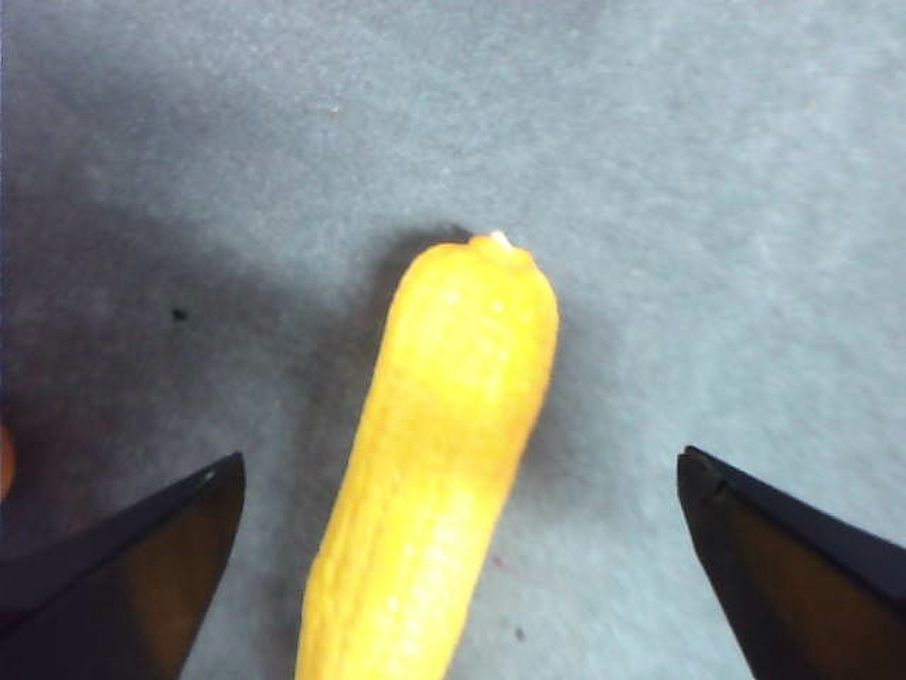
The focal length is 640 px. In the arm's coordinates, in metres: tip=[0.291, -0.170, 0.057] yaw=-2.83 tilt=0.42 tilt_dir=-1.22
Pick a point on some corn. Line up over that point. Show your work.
Corn: at (432, 469)
Going straight down, the gripper lands at: (464, 465)
Gap right in the picture ≈ -0.007 m
Gap up in the picture ≈ -0.001 m
Picture right, in the arm's axes = (cos(yaw), sin(yaw)) = (cos(-2.83), sin(-2.83)) = (-0.952, -0.307)
Picture up, in the arm's axes = (-sin(yaw), cos(yaw)) = (0.307, -0.952)
Move = gap right * picture right + gap up * picture up = -0.007 * (-0.952, -0.307) + (-0.001) * (0.307, -0.952) = (0.006, 0.003) m
New position = tip + move = (0.291, -0.170) + (0.006, 0.003) = (0.297, -0.167) m
Distance to move = sqrt(0.006^2 + 0.003^2) = 0.007 m
Already lined up (within 0.02 m)? 0.007 < 0.02, so yes
